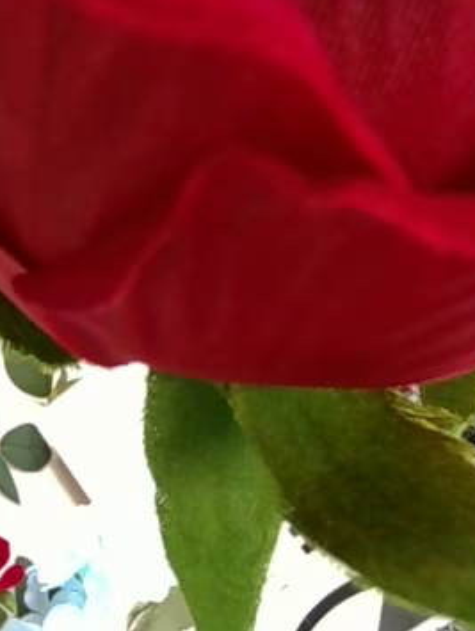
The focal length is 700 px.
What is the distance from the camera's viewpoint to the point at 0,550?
17.66 inches

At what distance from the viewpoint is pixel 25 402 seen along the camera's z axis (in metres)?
0.684

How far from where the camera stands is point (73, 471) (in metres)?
0.632

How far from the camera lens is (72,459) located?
63.4 centimetres

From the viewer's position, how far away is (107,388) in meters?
0.679

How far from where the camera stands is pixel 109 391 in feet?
2.258

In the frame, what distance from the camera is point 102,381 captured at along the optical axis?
0.657m
